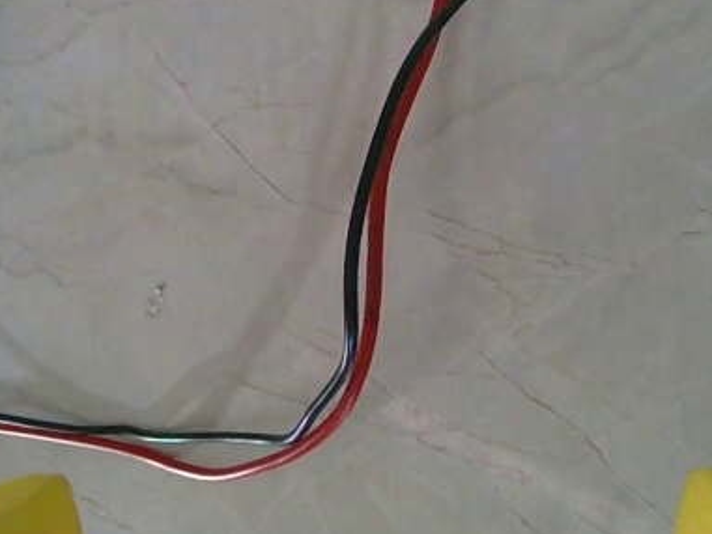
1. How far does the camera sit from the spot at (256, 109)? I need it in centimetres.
17.9 cm.
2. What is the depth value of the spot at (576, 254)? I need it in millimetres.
145 mm.
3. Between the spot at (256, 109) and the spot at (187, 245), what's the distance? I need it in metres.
0.042 m.
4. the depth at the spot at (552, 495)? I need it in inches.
6.1 in.
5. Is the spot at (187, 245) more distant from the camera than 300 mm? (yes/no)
No.
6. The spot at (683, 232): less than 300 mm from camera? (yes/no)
Yes.
